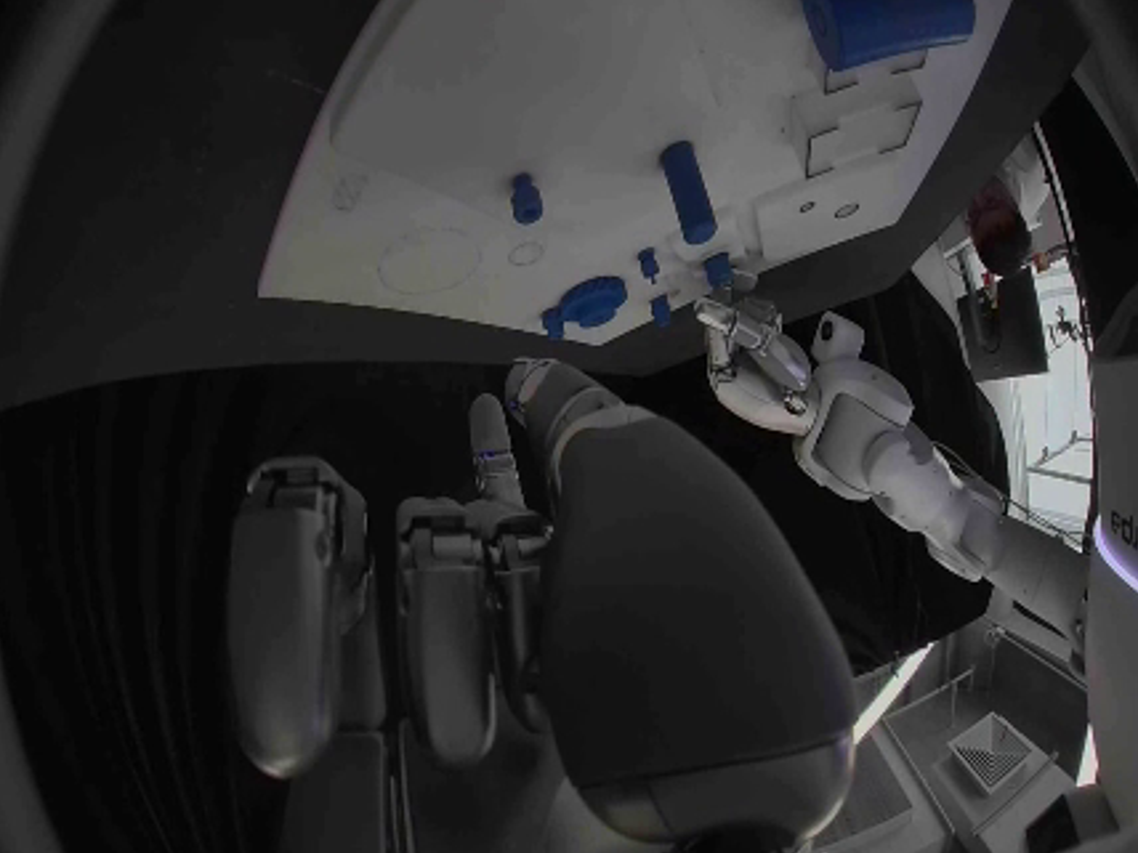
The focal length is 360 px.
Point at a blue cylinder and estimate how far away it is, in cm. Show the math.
Position in the image: (682, 166)
Edges: (673, 145), (704, 242)
Span in the image = sqrt((704 - 673)^2 + (242 - 145)^2) = 102 px
Physical span: about 4.0 cm
Distance from the camera = focal length * physical span / span in the image = 360 * 4.0 / 102 = 14.1 cm
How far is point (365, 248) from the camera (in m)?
0.16
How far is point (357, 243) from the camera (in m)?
0.15
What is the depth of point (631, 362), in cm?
70.5
